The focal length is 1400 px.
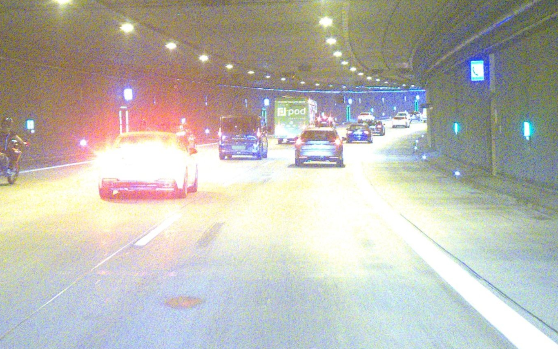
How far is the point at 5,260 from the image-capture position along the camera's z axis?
15524 millimetres

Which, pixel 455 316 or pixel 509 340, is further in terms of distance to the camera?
pixel 455 316

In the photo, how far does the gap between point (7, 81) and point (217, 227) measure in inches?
1129

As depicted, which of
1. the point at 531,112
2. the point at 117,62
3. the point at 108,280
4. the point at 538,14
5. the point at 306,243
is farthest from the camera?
the point at 117,62

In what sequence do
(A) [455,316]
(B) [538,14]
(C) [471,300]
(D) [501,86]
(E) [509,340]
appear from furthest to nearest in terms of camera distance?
(D) [501,86]
(B) [538,14]
(C) [471,300]
(A) [455,316]
(E) [509,340]

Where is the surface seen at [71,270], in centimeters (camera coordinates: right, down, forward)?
(-213, 98, 1441)

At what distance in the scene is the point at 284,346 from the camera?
966 centimetres

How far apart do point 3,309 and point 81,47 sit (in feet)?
156

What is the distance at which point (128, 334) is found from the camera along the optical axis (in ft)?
33.5

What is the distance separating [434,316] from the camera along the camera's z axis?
11.3m

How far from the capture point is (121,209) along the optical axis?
25.1m

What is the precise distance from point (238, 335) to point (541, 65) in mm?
23324

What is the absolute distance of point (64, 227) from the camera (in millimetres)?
20729

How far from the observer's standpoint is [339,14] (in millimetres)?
45558

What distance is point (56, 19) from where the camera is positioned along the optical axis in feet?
145

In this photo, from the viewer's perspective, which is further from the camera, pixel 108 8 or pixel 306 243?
pixel 108 8

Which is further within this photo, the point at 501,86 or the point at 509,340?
the point at 501,86

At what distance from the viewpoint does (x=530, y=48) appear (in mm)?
34214

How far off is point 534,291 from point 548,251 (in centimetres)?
413

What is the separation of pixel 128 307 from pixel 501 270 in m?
5.00

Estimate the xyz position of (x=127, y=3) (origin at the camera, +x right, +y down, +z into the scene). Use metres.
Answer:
(-4.29, -4.78, 39.43)

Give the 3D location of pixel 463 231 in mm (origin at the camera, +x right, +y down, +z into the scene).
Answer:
(2716, 825, 20575)

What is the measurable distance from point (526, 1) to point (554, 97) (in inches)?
118
